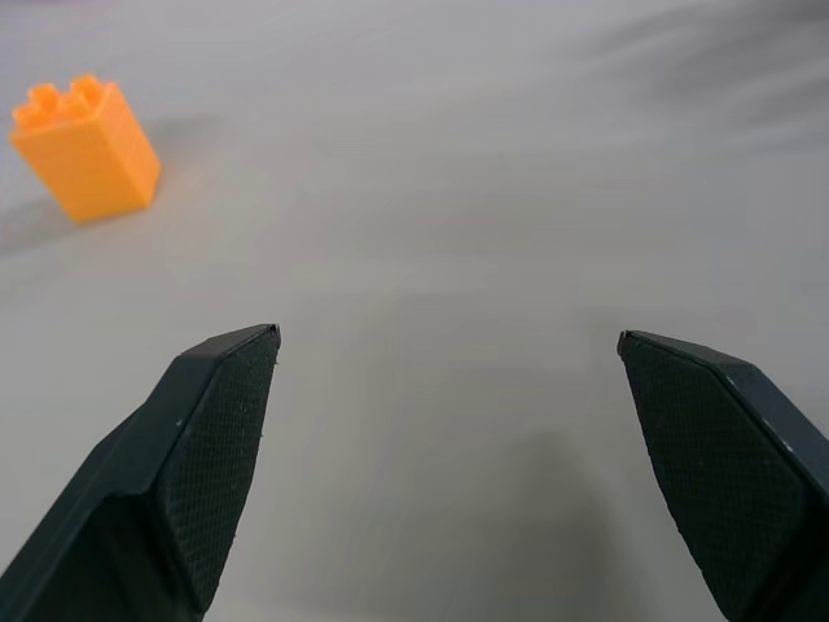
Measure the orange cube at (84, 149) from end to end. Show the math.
Physical size ≈ 4.5 cm
Edges: (38, 177), (136, 120)
Apparent size = √((136 − 38)² + (177 − 120)²) = 113 px
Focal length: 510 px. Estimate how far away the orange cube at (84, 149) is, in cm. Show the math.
Distance from the camera = focal length × physical size ÷ apparent size = 510 × 4.5 ÷ 113 = 20.3 cm
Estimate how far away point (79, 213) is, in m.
0.215
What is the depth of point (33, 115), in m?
0.191
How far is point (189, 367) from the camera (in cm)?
7.3
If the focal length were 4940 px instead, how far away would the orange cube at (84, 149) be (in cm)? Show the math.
Distance from the camera = focal length × physical size ÷ apparent size = 4940 × 4.5 ÷ 113 = 196.7 cm
